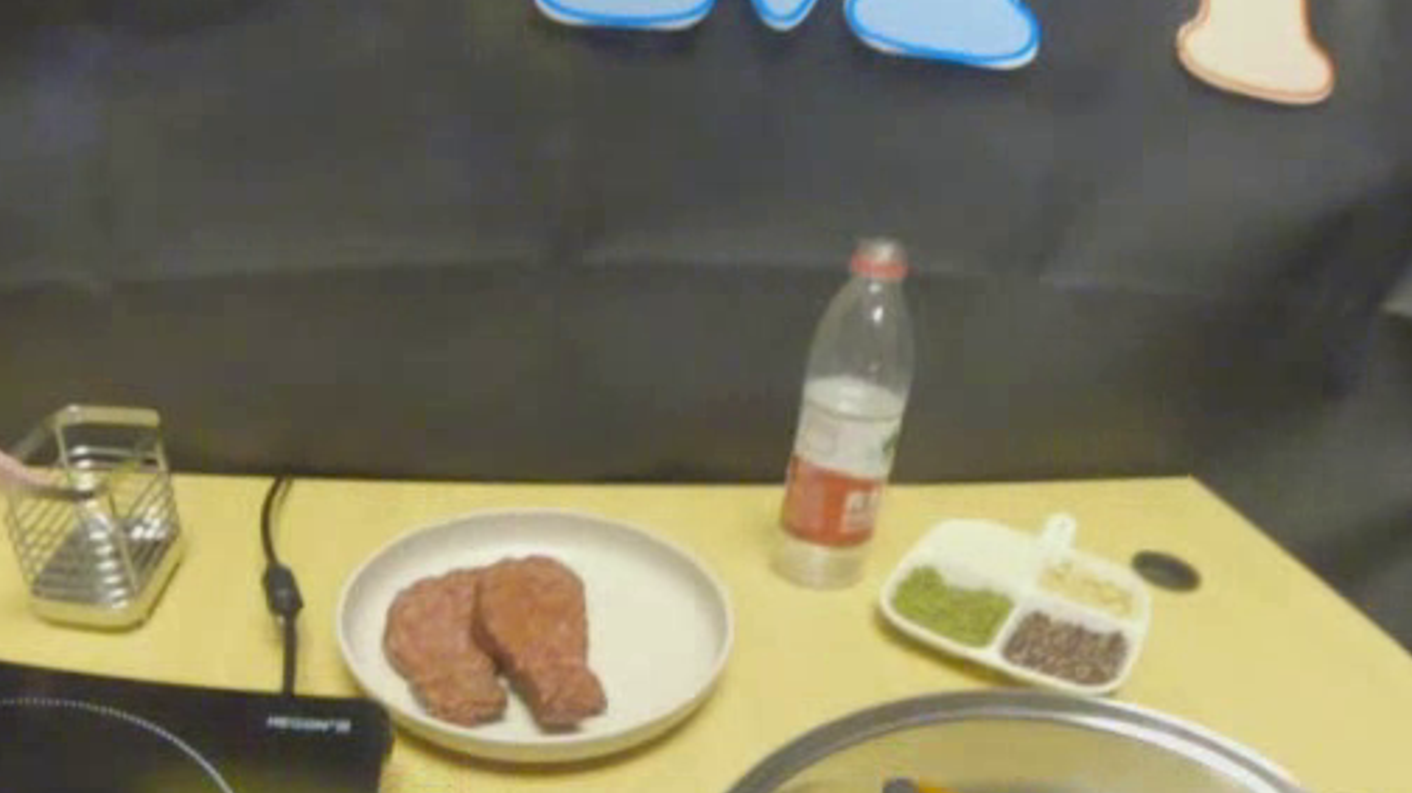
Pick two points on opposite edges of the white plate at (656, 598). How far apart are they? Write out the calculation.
True size ≈ 21.9 cm
Edge pixels: (337, 636), (729, 636)
Size in the image = 729 - 337 = 392 px
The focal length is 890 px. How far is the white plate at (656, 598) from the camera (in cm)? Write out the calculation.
Depth = focal length · true size / size in the image = 890 · 21.9 / 392 = 49.7 cm
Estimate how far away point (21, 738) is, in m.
0.295
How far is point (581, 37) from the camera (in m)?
0.550
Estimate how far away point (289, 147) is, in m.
0.549
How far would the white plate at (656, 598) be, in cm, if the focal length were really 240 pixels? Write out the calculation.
Depth = focal length · true size / size in the image = 240 · 21.9 / 392 = 13.4 cm
